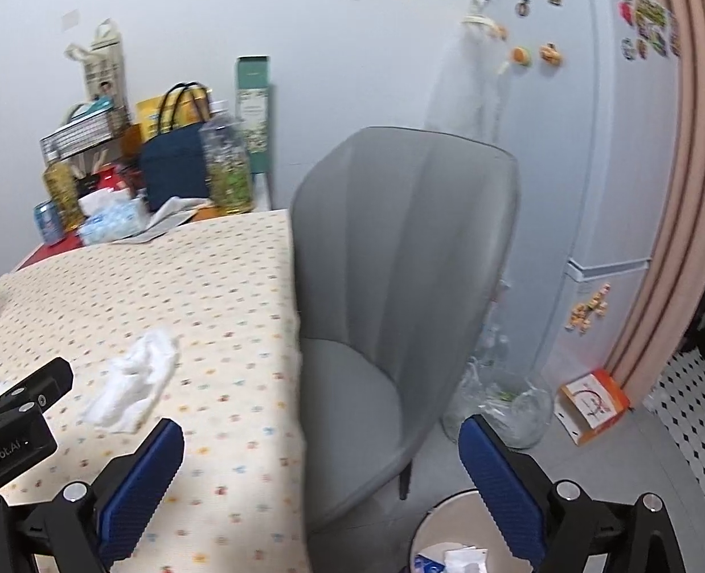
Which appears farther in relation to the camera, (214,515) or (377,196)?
(377,196)

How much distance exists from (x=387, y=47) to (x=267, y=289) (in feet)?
3.020

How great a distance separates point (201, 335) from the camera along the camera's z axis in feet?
1.125

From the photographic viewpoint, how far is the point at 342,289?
0.734 metres

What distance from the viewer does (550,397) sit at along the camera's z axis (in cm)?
81.1

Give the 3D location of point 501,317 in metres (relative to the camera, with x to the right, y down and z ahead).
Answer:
(0.533, 0.100, 1.161)

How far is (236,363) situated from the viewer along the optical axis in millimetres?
311

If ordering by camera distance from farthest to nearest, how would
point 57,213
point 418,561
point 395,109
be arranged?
point 395,109, point 57,213, point 418,561

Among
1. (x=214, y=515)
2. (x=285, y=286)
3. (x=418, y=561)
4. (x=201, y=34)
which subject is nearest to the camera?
(x=214, y=515)

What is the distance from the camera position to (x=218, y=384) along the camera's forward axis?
0.944 ft

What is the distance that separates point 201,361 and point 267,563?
0.669 ft

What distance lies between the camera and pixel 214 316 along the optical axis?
374 mm

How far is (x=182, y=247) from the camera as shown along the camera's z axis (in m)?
0.538

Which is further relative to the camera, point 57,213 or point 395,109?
point 395,109

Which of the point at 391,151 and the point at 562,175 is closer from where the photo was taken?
the point at 391,151

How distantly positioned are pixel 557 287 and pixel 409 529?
30.82 inches

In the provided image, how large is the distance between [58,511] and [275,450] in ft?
0.683

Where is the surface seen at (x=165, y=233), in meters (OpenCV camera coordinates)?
(-0.347, -0.106, 0.585)

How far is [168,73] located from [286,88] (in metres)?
0.364

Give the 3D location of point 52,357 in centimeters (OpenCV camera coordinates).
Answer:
(-36.2, 7.8, 30.1)

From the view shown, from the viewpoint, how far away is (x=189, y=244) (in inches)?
21.52

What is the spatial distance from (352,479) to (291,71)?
1044mm

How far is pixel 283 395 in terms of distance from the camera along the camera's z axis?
29.0cm
